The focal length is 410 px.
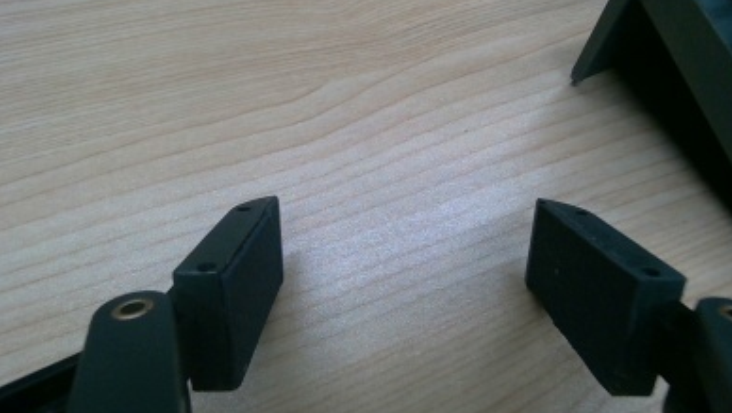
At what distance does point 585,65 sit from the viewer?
0.446 ft

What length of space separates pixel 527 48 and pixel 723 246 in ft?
0.293

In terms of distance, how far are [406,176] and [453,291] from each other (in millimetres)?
37

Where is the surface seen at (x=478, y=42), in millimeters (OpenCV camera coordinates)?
(42, -62, 153)

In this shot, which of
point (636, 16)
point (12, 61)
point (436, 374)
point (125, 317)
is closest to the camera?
point (125, 317)

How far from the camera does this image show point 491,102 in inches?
5.47

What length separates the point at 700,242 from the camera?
11.4cm

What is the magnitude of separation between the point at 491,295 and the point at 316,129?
0.074 metres

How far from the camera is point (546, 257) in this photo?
86 mm

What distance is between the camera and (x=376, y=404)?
9.5 centimetres

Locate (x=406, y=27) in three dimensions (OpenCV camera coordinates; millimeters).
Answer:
(16, -69, 157)

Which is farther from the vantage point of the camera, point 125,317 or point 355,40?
point 355,40

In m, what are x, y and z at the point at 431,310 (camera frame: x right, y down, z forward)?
(0.017, 0.027, 0.106)

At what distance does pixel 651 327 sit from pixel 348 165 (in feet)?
0.287

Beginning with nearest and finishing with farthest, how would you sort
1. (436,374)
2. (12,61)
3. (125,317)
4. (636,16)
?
1. (125,317)
2. (436,374)
3. (636,16)
4. (12,61)

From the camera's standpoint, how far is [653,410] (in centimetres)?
8.7

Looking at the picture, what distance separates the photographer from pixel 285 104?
0.139 metres

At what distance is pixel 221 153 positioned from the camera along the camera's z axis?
0.423ft

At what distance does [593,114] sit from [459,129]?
46 mm

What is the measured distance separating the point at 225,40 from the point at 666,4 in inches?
5.53

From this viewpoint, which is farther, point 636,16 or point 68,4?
point 68,4

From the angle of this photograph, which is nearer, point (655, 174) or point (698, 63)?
point (698, 63)

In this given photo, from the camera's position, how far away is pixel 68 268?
0.110 meters
